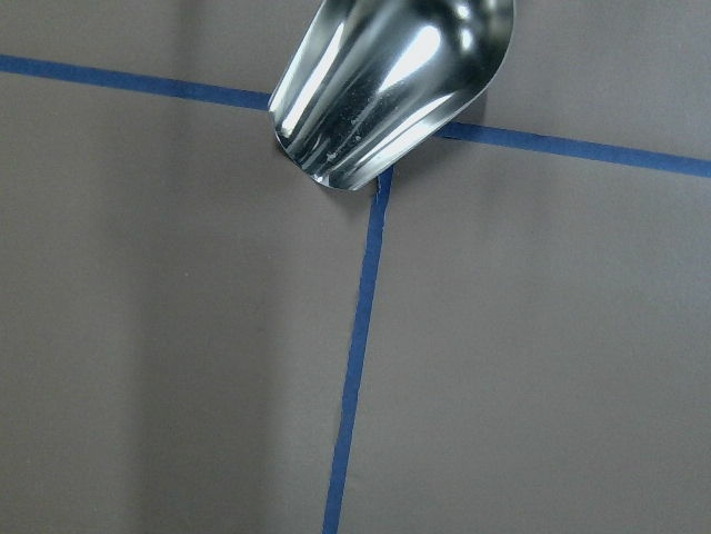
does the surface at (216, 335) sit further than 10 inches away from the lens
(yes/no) Yes
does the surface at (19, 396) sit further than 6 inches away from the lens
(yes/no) Yes
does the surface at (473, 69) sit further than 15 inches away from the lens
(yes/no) No
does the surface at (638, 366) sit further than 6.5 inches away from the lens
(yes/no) Yes
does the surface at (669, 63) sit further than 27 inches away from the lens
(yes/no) No
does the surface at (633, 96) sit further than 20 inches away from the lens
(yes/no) No
